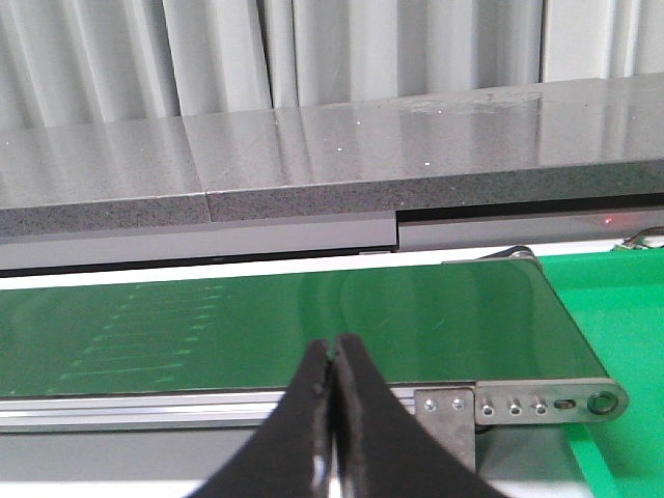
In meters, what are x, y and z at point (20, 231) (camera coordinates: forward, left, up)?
(0.641, 0.384, 0.006)

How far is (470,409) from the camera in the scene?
0.295 m

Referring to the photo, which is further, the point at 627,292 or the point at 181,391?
the point at 627,292

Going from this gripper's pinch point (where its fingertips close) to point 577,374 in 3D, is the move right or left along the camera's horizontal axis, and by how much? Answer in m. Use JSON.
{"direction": "right", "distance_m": 0.137}

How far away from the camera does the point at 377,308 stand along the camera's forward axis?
1.239 feet

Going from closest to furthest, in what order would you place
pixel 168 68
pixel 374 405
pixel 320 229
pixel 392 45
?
pixel 374 405
pixel 320 229
pixel 392 45
pixel 168 68

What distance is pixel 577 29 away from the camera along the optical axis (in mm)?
1076

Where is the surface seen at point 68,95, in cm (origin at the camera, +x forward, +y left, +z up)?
(125.6, 63.3, 34.3)

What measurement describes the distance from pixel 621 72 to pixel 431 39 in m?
0.408

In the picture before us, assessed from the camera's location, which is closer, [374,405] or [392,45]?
[374,405]

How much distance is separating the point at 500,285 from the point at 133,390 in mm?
267

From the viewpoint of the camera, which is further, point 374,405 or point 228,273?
point 228,273

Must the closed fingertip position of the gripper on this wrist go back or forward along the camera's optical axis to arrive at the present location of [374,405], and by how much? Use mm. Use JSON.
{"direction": "back", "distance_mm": 33}

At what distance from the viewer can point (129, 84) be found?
1.236 m

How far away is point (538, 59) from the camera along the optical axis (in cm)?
112.9

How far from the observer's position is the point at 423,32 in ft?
3.808

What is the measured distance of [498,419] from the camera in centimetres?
29.2

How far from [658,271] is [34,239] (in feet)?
2.310

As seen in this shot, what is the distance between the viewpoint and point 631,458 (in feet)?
1.036

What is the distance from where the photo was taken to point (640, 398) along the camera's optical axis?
361mm

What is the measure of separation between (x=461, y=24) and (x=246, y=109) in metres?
0.516

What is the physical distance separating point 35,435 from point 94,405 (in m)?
0.096

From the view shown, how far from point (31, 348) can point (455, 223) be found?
44.6 cm

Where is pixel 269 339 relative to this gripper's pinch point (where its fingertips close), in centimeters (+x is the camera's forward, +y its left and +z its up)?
(23.9, 4.4, -4.0)

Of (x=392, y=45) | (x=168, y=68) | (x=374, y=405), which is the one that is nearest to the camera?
(x=374, y=405)

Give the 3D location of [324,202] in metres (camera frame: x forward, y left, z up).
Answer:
(0.596, 0.005, 0.040)

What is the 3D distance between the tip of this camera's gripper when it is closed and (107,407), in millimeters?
258
